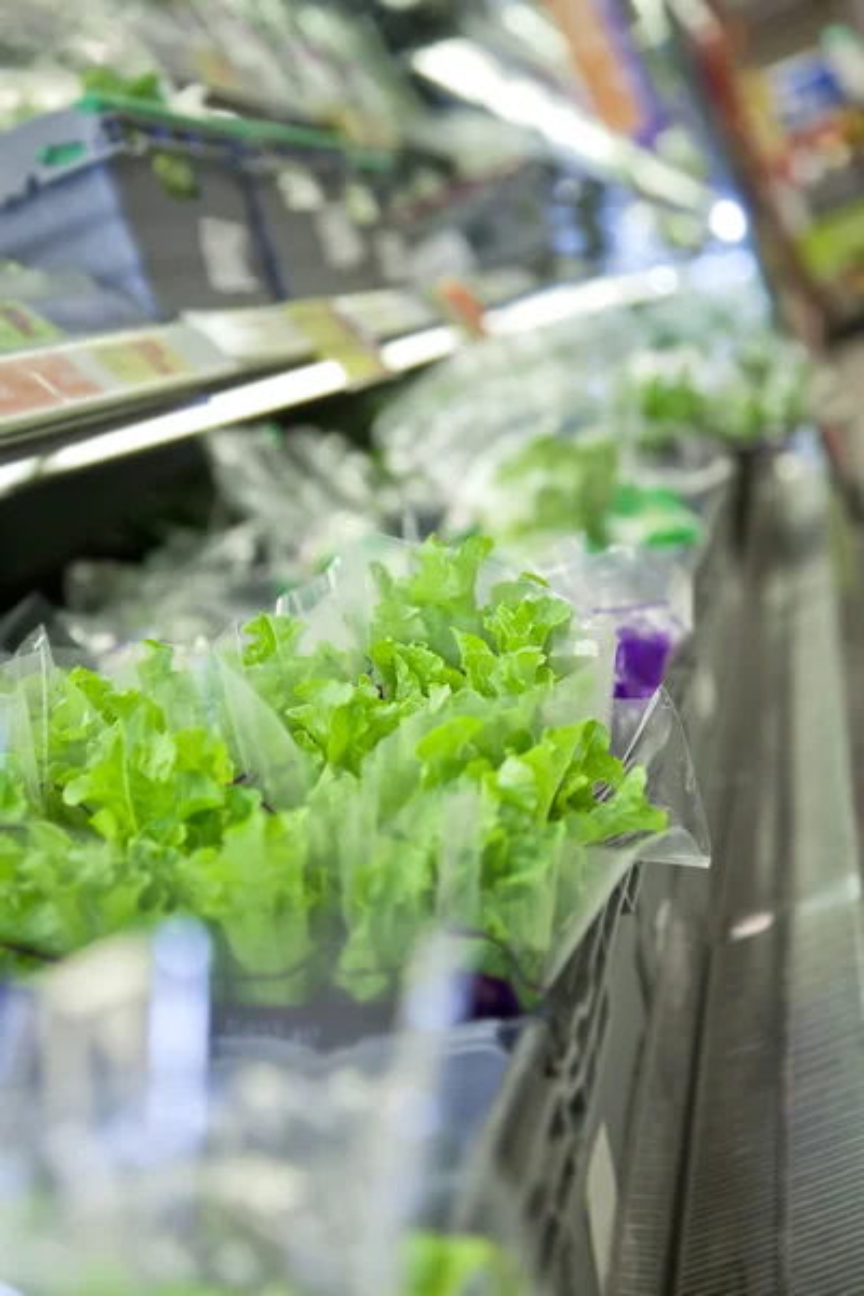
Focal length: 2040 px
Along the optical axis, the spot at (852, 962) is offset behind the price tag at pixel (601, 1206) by 248 mm.
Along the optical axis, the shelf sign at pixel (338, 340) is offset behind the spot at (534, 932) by 499 mm.
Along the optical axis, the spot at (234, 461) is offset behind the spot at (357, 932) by 636 mm.
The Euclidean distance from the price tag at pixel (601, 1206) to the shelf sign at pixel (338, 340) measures 640 mm.
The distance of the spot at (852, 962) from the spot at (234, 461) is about 582 mm.
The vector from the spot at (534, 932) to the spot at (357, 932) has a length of 70 mm.
